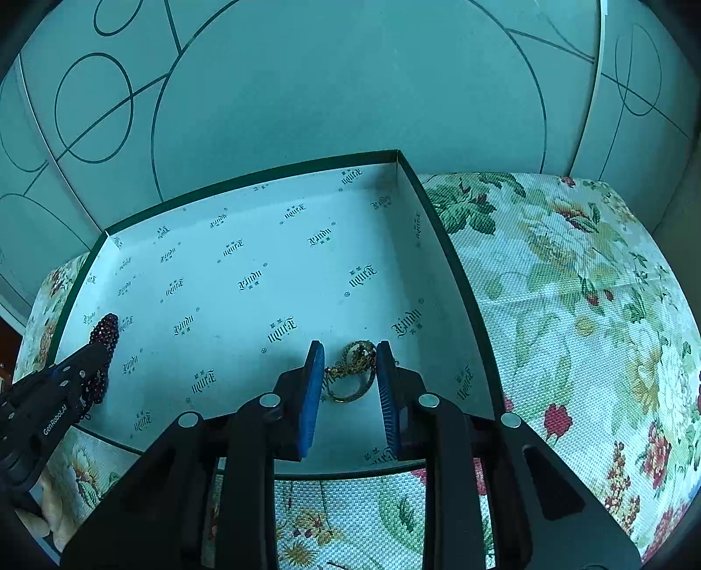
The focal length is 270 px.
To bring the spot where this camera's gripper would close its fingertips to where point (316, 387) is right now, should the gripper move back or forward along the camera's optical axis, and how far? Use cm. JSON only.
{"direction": "back", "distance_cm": 3.4}

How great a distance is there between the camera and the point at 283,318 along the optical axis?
0.517ft

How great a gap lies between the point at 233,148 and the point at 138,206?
6.64 inches

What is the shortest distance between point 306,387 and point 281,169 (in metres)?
0.18

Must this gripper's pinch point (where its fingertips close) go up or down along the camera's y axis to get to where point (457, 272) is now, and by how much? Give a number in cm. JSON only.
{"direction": "up", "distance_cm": 4.2}

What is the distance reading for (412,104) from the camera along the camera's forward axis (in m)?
0.22

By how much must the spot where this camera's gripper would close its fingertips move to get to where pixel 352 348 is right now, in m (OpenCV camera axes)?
(0.000, -0.002, 0.011)

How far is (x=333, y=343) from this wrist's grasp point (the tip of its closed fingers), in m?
0.02

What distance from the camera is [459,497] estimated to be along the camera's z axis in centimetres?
4.1

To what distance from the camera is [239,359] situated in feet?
0.47

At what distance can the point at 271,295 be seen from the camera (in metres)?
0.17

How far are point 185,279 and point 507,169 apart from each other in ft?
1.20

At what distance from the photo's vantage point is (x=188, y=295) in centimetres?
17.7

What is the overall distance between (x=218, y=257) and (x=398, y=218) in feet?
0.47

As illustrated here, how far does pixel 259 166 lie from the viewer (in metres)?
0.26

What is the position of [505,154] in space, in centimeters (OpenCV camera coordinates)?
(18.6, -15.5, 26.0)

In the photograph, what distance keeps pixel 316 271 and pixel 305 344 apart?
5.1 cm

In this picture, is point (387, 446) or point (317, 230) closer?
point (387, 446)

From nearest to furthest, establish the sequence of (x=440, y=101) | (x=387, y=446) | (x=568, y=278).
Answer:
(x=387, y=446)
(x=568, y=278)
(x=440, y=101)

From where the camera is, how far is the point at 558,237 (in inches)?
6.90

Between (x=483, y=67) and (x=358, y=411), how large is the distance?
309mm

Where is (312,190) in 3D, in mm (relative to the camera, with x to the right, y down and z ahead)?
(-33, -79, 219)

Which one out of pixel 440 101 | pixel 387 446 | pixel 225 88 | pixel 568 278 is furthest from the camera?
pixel 440 101

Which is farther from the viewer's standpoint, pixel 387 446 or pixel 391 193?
pixel 391 193

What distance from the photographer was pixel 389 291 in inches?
6.31

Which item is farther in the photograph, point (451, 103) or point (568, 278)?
point (451, 103)

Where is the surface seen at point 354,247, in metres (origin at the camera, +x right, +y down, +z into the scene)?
(0.002, -0.024, 0.185)
